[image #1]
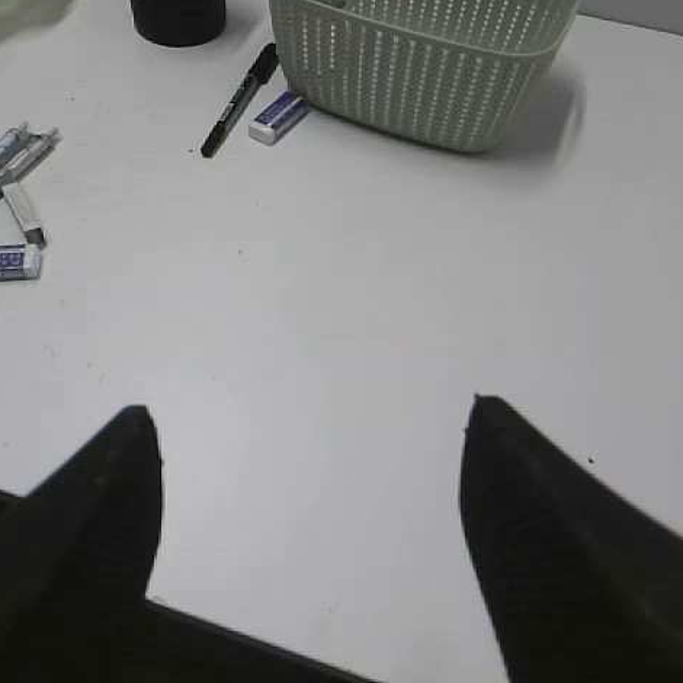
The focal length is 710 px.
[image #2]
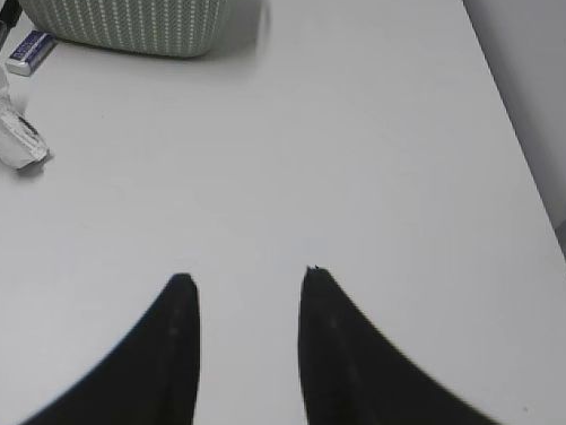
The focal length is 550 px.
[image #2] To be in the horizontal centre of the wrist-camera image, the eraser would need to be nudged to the right.
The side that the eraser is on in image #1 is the left.
